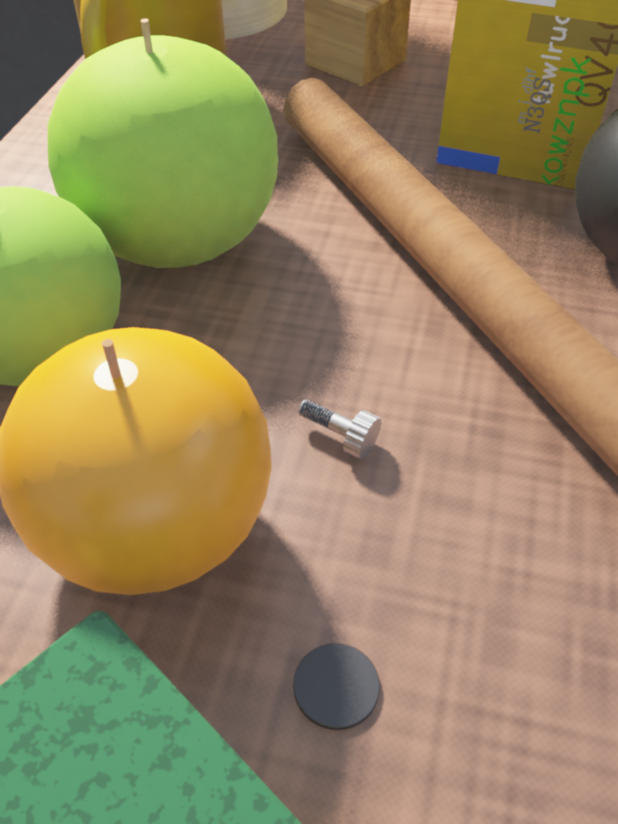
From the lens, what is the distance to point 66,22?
2525mm

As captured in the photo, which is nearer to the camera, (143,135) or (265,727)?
(265,727)

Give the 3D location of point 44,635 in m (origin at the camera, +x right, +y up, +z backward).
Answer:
(-0.071, -0.060, -0.212)

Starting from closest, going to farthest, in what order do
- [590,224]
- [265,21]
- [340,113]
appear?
[590,224]
[340,113]
[265,21]

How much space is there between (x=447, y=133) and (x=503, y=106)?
0.091 ft

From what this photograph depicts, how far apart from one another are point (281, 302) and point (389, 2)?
194 millimetres

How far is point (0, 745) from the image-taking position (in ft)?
0.53

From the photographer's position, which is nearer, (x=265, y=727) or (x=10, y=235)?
(x=265, y=727)

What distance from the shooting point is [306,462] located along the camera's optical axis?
0.821 feet

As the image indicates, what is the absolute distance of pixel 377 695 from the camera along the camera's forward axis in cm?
19.9

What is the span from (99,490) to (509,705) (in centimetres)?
11.5

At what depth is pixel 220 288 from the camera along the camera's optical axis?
30.6 cm

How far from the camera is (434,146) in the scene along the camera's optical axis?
37.4 centimetres

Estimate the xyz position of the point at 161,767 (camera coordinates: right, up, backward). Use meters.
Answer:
(-0.029, -0.071, -0.158)

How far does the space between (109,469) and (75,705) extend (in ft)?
0.16

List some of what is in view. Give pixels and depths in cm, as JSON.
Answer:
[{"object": "coin", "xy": [336, 686], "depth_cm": 20.0}]

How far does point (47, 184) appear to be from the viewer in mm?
353

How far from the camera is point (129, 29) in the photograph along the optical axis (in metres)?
0.35
